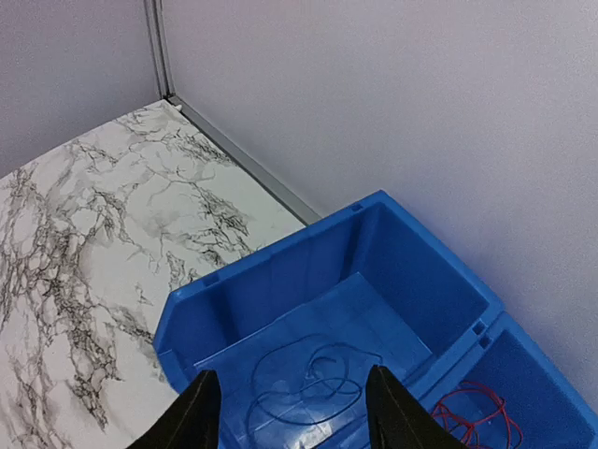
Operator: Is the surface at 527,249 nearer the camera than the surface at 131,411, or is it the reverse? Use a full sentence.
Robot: Of the surface at 527,249 and the surface at 131,411, nearest the camera position is the surface at 527,249.
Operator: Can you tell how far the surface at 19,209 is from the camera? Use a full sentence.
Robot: The surface at 19,209 sits 0.410m from the camera.
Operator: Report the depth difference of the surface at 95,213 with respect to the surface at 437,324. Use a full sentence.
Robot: From the viewpoint, the surface at 95,213 is farther than the surface at 437,324 by approximately 0.142m.
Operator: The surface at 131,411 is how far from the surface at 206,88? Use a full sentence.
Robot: The estimated distance from the surface at 131,411 to the surface at 206,88 is 0.508m.
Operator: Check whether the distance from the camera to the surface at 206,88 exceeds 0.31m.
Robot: Yes
